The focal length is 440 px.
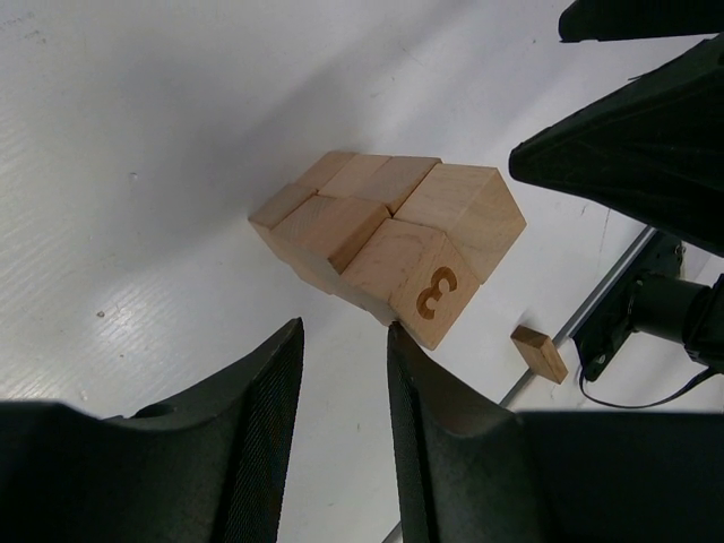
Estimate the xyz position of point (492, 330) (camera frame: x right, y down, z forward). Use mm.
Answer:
(108, 46, 361)

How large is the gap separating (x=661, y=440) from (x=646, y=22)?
21.7 centimetres

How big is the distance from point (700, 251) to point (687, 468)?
672mm

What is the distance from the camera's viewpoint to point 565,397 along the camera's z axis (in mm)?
450

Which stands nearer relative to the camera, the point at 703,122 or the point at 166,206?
the point at 703,122

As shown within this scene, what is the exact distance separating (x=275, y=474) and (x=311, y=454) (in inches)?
7.52

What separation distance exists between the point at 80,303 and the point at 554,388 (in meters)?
0.407

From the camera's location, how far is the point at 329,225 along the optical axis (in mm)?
170

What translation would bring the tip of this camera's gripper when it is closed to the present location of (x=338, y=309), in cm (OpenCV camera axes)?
(-0.7, 0.4, 12.2)

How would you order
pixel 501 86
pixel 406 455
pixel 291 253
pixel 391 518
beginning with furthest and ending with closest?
pixel 391 518
pixel 501 86
pixel 291 253
pixel 406 455

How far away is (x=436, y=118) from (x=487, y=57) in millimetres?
58

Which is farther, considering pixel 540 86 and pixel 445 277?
pixel 540 86

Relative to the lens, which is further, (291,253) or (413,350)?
(291,253)

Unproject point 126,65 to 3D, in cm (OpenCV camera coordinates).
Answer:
(-9.7, -8.7, 18.1)

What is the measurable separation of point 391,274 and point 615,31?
0.157 m

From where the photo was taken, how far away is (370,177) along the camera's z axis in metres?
0.189

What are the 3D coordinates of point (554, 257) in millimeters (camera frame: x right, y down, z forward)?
(170, -15, 385)

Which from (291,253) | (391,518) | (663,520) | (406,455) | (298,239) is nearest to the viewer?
(663,520)

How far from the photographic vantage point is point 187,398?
0.269 ft

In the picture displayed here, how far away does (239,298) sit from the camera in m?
0.233

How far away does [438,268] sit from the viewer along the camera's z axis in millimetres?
141

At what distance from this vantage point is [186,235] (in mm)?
211

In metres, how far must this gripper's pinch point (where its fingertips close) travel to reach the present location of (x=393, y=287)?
0.024

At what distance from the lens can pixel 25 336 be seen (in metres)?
0.184

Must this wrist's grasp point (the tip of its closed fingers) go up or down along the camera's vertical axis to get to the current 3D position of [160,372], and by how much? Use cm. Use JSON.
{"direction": "down", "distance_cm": 3.1}

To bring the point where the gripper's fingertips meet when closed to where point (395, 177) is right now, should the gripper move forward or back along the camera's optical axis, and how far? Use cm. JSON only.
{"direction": "forward", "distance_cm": 2.8}

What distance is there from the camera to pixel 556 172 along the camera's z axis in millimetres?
152
